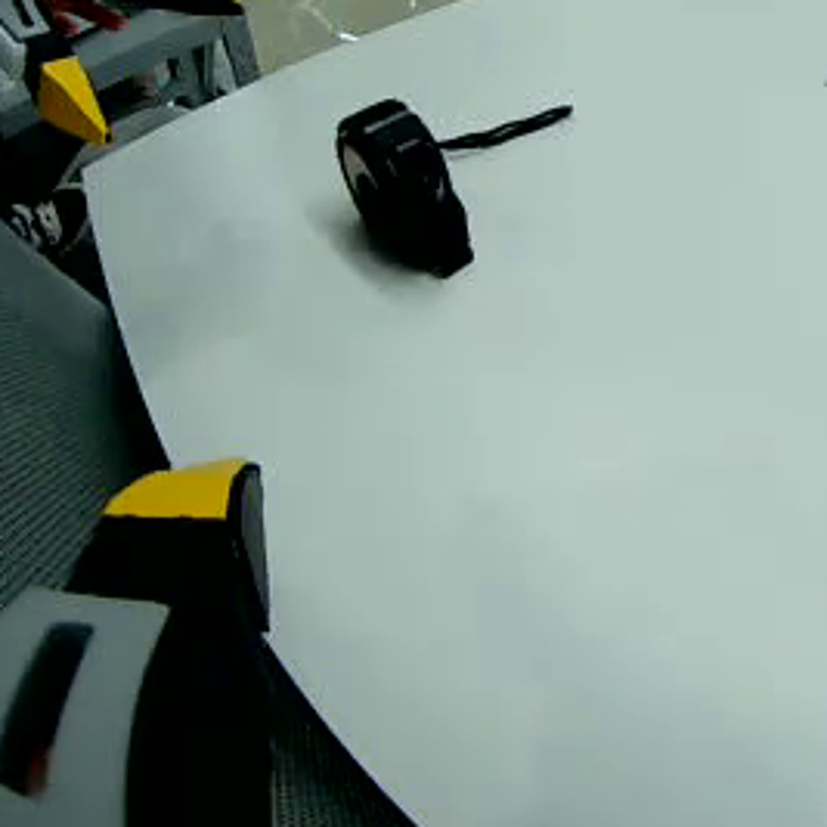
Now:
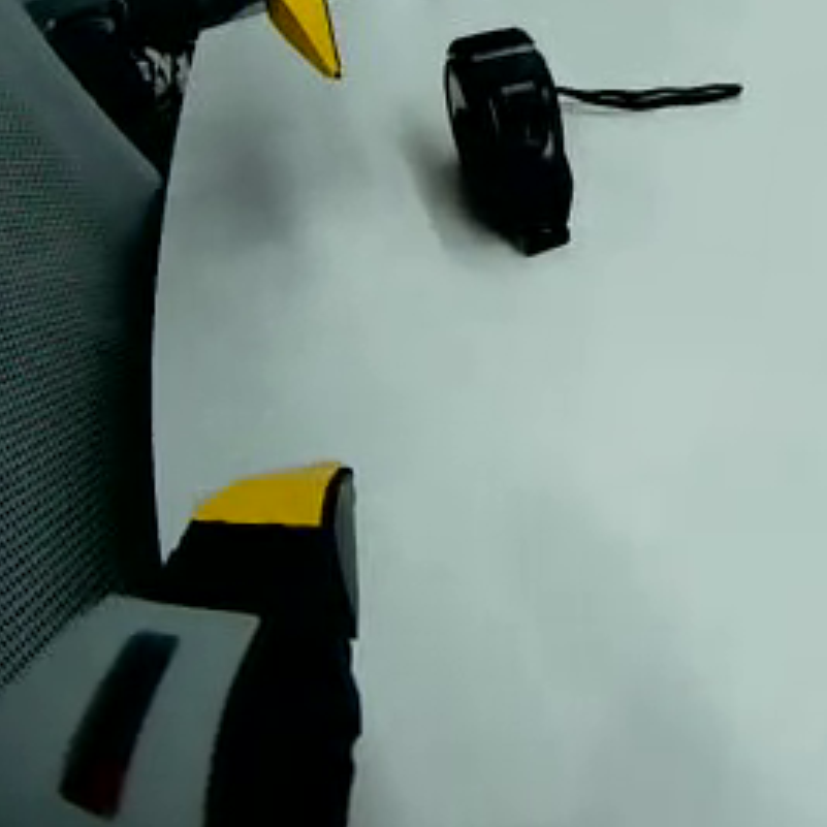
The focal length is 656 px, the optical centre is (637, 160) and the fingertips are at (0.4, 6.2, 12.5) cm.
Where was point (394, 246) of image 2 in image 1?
[333, 301]
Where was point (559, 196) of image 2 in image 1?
[457, 229]
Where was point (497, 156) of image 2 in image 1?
[396, 208]
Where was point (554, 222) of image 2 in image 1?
[458, 251]
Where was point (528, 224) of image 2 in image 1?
[438, 256]
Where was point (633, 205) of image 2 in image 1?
[515, 228]
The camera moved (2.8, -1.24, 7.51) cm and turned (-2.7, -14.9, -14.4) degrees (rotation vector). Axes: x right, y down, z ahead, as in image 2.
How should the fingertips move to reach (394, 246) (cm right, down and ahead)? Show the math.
Same point in image 1: (333, 301)
Lens distortion: too large to triangulate
Depth by eye ~ 31.0 cm
Right of the camera ~ -12.1 cm
Down from the camera ~ 4.3 cm
Offset = (right, down, depth) - fingertips = (-12.1, 4.3, 31.0) - (0.4, 6.2, 12.5) = (-12.5, -1.9, 18.5) cm
Would closing now pinch that exact spot? no
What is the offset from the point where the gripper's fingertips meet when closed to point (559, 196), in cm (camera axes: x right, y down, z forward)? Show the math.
Same point in image 1: (457, 229)
Lens distortion: small
Corrected for the turn = (457, 229) rotated by (2.7, 14.9, 14.4) degrees = (623, 172)
Disparity in x = 623 - 559 = 64 px
Pixels from centre = 623 - 637 = -14 px
Depth = (focal length * move right - pixels from centre * move ahead) / disparity = (656 * 2.8 - (-14) * 7.51) / 64 = (1836.8 - (-105.14)) / 64 = 1941.94 / 64 = 30.3 cm
Right of the camera = (x - centre x) * depth / focal length = (559 - 637) * 30.3 / 656 = -3.6 cm
Down from the camera = (y - centre y) * depth / focal length = (196 - 160) * 30.3 / 656 = 1.7 cm
Offset = (right, down, depth) - fingertips = (-3.6, 1.7, 30.3) - (0.4, 6.2, 12.5) = (-4.0, -4.5, 17.8) cm
Would closing now pinch that exact spot? no
